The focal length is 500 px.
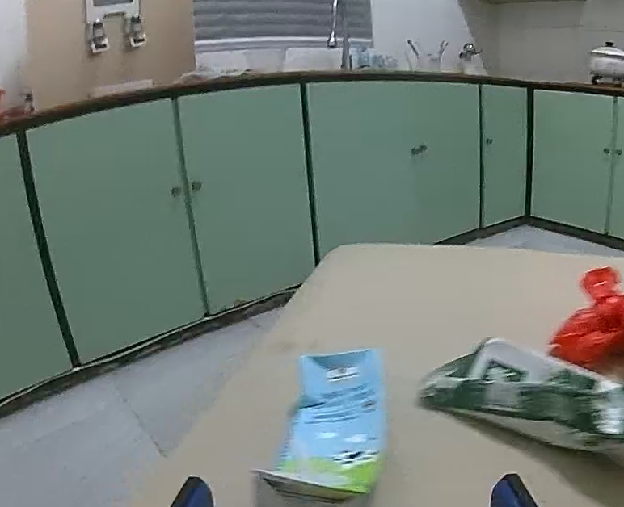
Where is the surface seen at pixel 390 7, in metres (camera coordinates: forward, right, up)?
(2.333, 0.373, 1.302)

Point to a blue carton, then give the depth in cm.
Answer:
(327, 449), 21.9 cm

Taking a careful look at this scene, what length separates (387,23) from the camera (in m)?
2.347

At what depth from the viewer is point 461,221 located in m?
2.134

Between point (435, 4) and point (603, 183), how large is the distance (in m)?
1.347

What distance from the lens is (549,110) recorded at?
2196 mm

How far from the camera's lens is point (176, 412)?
114.0cm

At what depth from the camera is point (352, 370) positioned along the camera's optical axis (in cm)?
26.4

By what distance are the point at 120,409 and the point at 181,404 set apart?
0.565ft

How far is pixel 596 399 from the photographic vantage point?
0.196m

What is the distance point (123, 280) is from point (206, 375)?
1.206 ft

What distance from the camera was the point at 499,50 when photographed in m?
2.859

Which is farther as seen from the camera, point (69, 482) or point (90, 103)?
point (90, 103)

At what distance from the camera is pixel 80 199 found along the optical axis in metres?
1.233

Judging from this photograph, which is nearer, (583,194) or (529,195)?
(583,194)

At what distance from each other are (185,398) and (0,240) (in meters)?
0.657

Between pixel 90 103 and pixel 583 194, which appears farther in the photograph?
pixel 583 194

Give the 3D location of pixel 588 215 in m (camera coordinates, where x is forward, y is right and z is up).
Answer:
(2.158, 1.333, 0.240)
